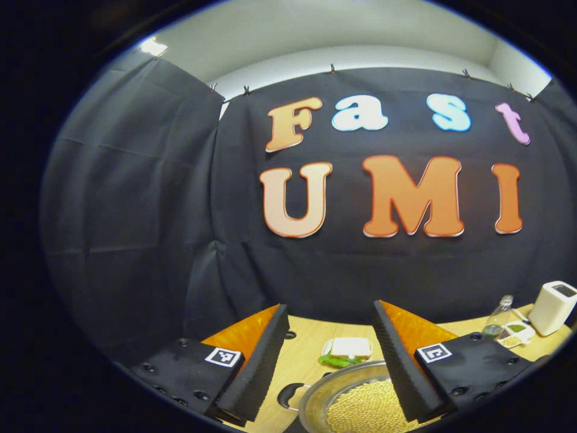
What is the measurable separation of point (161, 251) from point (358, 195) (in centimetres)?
76.8

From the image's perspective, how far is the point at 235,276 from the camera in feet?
2.684

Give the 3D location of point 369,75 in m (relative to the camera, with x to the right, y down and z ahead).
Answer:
(0.351, -0.793, 0.632)

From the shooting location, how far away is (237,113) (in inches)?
37.91

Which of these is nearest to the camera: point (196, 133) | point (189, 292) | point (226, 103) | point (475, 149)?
point (475, 149)

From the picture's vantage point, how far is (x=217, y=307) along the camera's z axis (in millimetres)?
722

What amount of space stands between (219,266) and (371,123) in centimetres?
92.5

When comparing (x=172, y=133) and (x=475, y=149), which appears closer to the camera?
(x=475, y=149)

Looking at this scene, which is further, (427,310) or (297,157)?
(297,157)

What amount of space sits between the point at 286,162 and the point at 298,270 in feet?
1.621

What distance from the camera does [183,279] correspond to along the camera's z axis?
65.6cm

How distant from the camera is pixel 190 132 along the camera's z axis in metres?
0.809

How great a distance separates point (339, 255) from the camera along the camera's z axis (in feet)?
2.136

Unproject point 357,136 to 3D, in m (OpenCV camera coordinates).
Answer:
(0.244, -0.342, 0.625)

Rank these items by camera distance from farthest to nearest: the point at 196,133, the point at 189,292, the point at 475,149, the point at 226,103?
the point at 226,103
the point at 196,133
the point at 189,292
the point at 475,149

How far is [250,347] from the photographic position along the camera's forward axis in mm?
81

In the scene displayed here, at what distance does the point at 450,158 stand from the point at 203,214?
1014mm

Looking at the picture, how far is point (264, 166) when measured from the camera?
823mm

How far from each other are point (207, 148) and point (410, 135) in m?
0.942

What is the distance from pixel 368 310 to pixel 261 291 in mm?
484

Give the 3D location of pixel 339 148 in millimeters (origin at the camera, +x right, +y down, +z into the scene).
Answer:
(183, -287, 656)

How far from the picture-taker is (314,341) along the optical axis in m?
0.536

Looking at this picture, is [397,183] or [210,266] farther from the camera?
[210,266]
